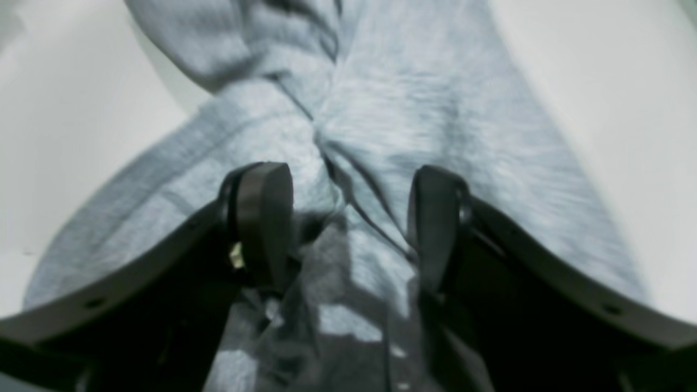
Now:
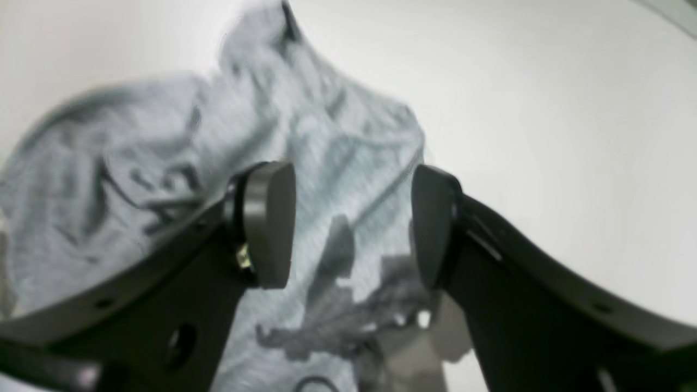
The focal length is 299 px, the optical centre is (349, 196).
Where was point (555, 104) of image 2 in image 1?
[656, 85]
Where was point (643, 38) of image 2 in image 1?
out of view
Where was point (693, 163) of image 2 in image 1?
out of view
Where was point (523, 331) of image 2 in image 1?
on the gripper
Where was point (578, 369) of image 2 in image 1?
on the gripper
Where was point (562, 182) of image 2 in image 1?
[643, 168]
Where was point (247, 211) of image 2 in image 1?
moved
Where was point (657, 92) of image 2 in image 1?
out of view
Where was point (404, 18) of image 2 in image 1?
out of view
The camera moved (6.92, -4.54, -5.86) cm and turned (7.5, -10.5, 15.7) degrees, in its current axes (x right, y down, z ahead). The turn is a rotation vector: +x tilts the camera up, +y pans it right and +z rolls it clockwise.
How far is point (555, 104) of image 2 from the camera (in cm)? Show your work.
In image 1: (656, 85)
Lens distortion: too large to triangulate
Depth ≈ 25.2 cm
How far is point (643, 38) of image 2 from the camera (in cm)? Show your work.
In image 1: out of view, so can't triangulate
Depth ≈ 26.2 cm
